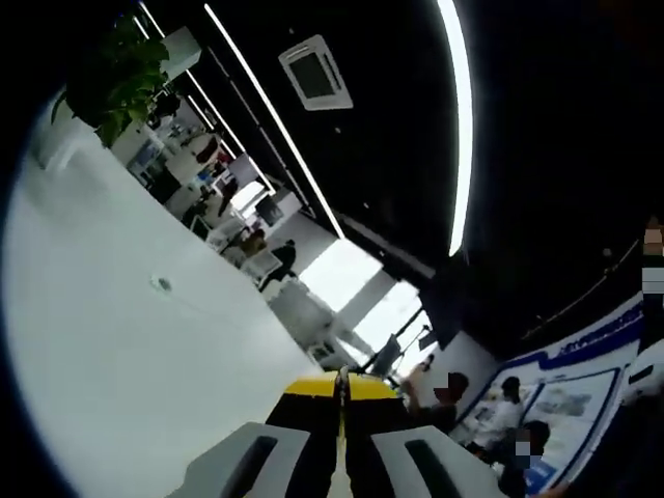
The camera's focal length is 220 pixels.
What is the distance between the camera and the spot at pixel (285,160)? Answer in m. Number only.
Answer:
4.82
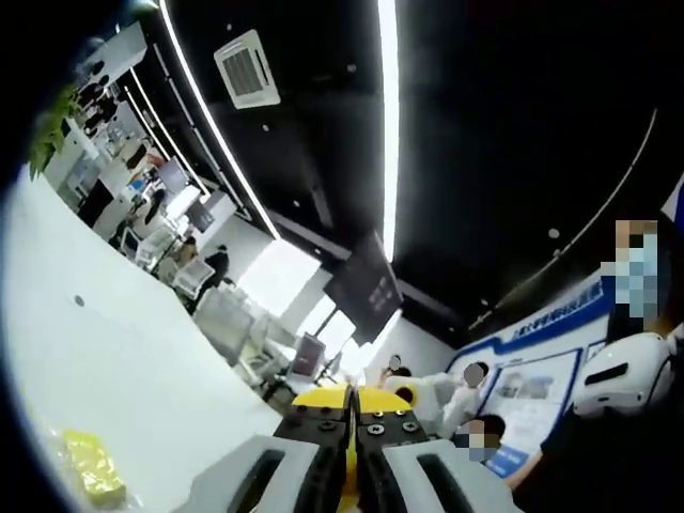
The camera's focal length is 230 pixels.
What is the distance between the camera and the spot at pixel (274,208)? Answer in m. Number only.
Answer:
4.60
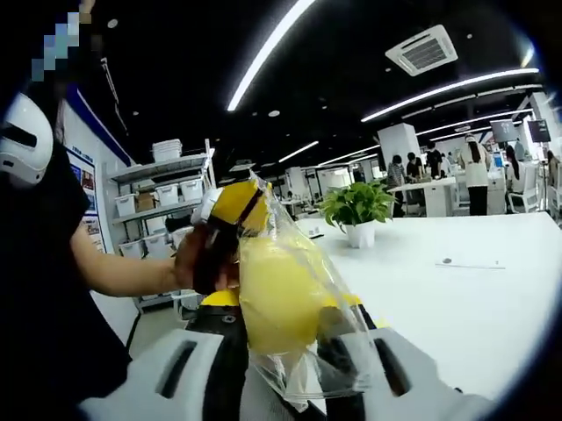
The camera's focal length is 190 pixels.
What is the distance between the camera and the spot at pixel (162,165)? Answer in m. Number only.
Answer:
1.87
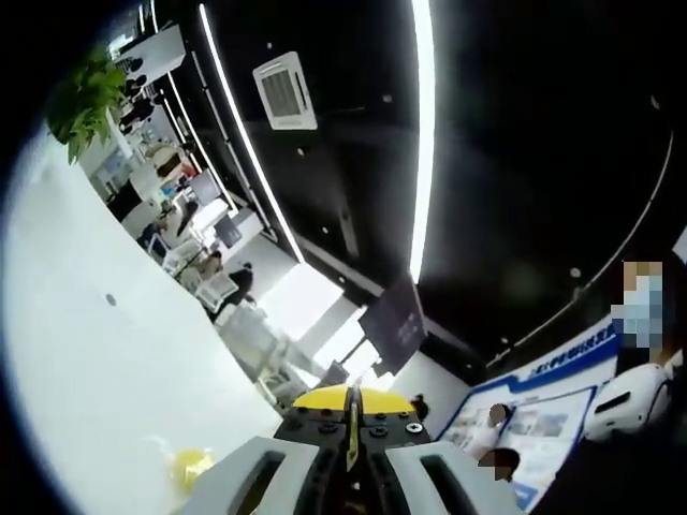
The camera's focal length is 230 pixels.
What is the distance between the camera and the spot at pixel (464,153)? Answer in m. Number only.
Answer:
1.50
